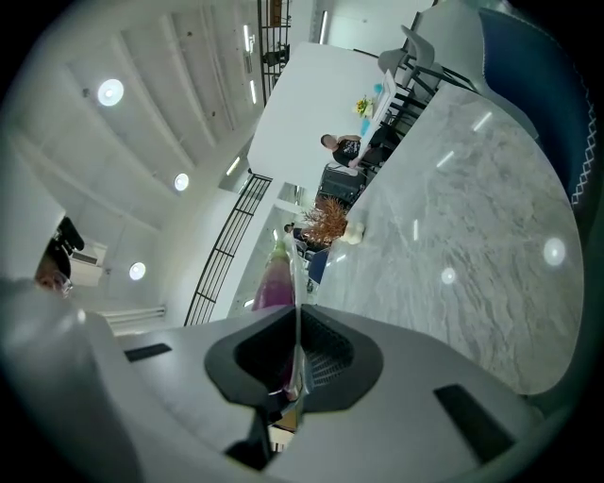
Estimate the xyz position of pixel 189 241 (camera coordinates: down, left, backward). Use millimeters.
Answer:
(143, 3867, -4241)

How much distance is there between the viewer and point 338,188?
339.4cm

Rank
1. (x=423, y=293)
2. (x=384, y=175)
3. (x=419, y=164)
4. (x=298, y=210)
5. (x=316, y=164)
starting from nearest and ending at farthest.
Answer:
(x=423, y=293) → (x=419, y=164) → (x=384, y=175) → (x=316, y=164) → (x=298, y=210)

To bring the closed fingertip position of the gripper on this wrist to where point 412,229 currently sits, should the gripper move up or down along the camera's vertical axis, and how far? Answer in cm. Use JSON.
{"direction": "up", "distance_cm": 7.2}

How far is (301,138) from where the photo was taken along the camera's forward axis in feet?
10.336

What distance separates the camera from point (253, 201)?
494.9 centimetres

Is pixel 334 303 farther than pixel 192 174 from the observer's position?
No

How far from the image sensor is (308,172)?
4162mm

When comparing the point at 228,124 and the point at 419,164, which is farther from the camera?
the point at 228,124

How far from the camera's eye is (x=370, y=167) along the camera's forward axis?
67.59 inches

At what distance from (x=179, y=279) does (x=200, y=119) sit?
19.531 ft

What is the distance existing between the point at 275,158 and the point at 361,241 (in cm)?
445.1

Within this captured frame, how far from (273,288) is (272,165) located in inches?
198.32

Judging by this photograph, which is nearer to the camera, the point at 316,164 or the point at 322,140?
the point at 322,140

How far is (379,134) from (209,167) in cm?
633.0

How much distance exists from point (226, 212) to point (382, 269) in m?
5.272

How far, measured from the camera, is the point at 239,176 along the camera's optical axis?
5638 millimetres

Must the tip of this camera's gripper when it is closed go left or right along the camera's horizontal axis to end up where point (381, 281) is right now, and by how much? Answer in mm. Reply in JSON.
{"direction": "right", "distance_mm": 222}

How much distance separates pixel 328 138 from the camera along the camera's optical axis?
5.844 ft

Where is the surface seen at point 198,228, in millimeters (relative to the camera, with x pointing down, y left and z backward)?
(-322, 3578, -4408)

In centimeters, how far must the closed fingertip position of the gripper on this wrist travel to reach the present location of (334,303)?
60.5

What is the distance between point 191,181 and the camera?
4767 millimetres

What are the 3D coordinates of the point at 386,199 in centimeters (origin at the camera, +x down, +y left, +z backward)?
(-13.9, -31.0, -46.0)

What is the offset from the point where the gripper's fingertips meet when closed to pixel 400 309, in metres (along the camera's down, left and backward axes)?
(0.091, -0.207, -0.126)

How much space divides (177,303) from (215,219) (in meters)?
3.210

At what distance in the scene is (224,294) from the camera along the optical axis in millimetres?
3913

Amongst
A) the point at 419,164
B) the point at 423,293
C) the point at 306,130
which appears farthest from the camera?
the point at 306,130
